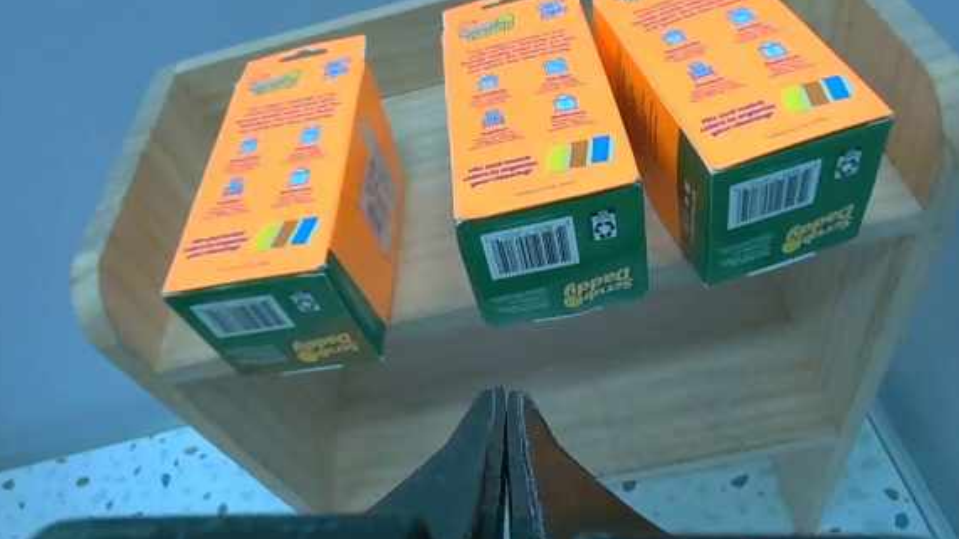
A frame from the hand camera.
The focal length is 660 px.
Question: the orange pack at <281, 276> how wide
A) 44 mm B) 93 mm C) 198 mm
Answer: B)

Question: Camera distance of the orange pack at <281, 276>?
A) 485 mm B) 250 mm
Answer: B)

